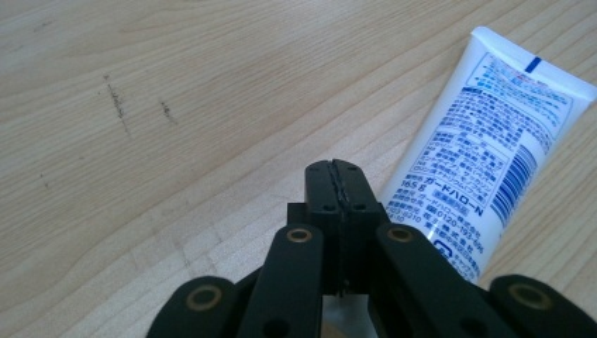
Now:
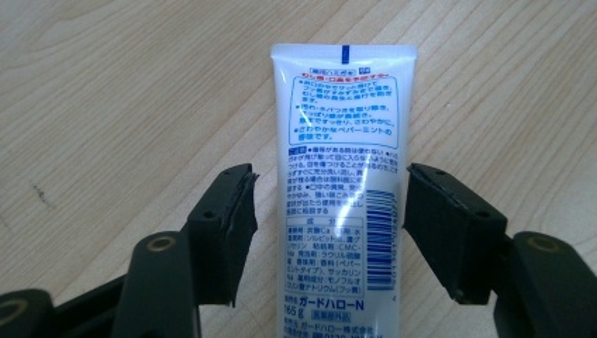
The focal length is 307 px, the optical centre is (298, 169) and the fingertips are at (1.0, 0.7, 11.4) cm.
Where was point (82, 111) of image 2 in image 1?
[221, 52]
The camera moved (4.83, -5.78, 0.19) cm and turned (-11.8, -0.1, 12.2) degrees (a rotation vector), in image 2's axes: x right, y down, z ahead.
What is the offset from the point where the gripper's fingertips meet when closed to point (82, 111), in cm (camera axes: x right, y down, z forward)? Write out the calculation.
Match in image 1: (221, 52)
Lens distortion: small
Corrected for the turn = (221, 52) rotated by (11.8, 0.1, -12.2) degrees = (181, -5)
Disparity in y = -5 - 111 = -116 px
Pixels from centre = -5 - 169 = -174 px
Depth = (focal length · move down - pixels from centre · move ahead) / disparity = (307 · (-5.78) - (-174) · 0.19) / (-116) = (-1774.46 - (-33.06)) / (-116) = -1741.4 / (-116) = 15.0 cm
Right of the camera ≈ -10.7 cm
Down from the camera ≈ -2.8 cm
From the fingertips = (right, down, depth) - fingertips = (-10.7, -2.8, 15.0) - (1.0, 0.7, 11.4) = (-11.7, -3.5, 3.6) cm
Is that point where the fingertips would close? no
